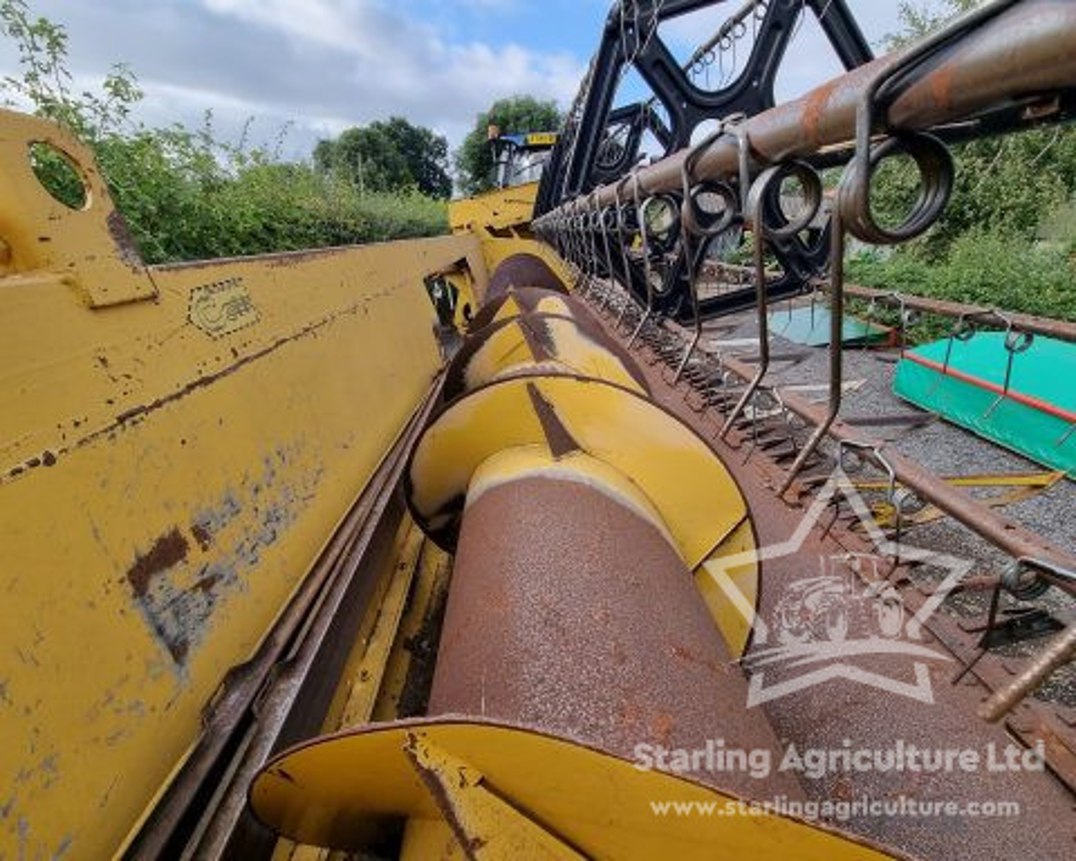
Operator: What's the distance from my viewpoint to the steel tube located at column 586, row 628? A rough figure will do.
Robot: 79 centimeters
